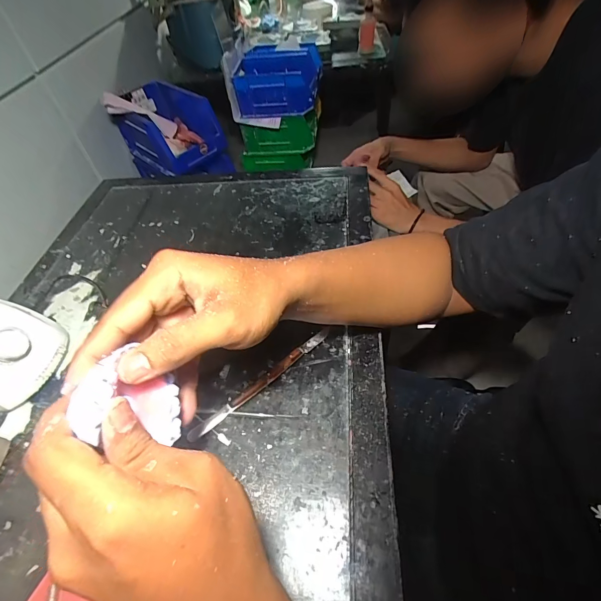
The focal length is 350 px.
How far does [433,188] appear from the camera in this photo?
94.7 cm

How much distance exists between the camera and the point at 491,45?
0.612 m

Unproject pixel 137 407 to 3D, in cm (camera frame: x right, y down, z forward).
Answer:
(-9.8, 6.4, 21.0)

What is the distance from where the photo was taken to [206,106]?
2.250 ft

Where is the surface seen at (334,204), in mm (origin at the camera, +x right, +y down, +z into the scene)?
(52, -147, 532)

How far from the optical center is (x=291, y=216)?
526mm

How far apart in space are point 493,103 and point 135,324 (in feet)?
2.466

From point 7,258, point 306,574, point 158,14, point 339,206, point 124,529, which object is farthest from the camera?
point 158,14

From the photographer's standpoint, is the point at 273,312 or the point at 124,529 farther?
the point at 273,312

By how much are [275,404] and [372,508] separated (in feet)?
0.401

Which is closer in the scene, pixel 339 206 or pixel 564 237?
pixel 564 237

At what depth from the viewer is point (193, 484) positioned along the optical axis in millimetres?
169

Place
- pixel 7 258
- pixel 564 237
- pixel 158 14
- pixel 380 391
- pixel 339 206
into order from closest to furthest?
1. pixel 564 237
2. pixel 380 391
3. pixel 339 206
4. pixel 7 258
5. pixel 158 14

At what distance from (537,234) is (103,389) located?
0.340m

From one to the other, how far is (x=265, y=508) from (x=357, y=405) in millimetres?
118

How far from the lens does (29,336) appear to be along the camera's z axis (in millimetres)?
358

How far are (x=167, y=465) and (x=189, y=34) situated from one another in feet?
3.322

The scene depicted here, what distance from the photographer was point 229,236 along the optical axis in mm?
508

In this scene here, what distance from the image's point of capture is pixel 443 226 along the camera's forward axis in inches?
27.80

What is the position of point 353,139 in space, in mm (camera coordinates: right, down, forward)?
(164, -501, 1086)

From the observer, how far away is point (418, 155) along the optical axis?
0.861 m

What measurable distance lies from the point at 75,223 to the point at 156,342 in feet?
1.568

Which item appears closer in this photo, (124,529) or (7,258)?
(124,529)
